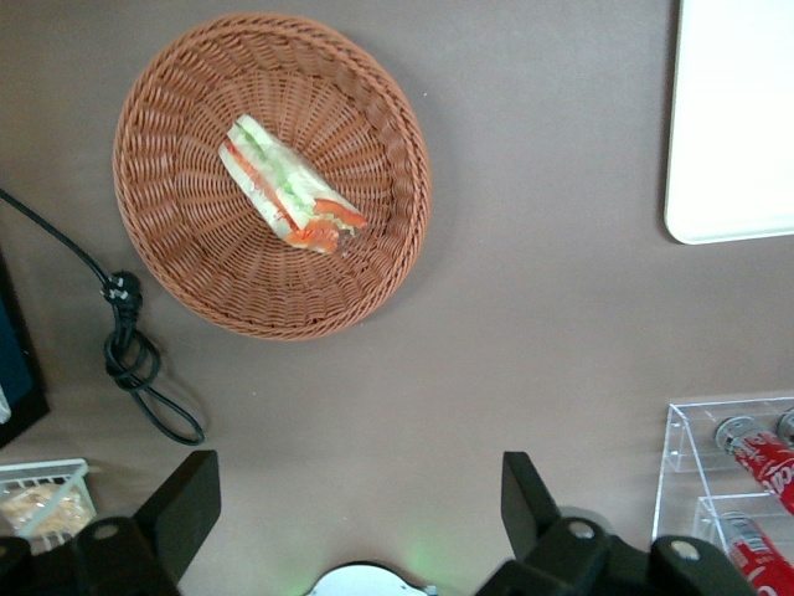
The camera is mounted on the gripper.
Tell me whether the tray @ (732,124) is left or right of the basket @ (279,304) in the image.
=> Right.
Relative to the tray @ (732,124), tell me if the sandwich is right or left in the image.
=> Left.
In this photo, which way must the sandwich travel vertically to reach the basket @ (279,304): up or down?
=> Down.
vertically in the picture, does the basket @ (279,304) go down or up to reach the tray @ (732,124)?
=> Up.
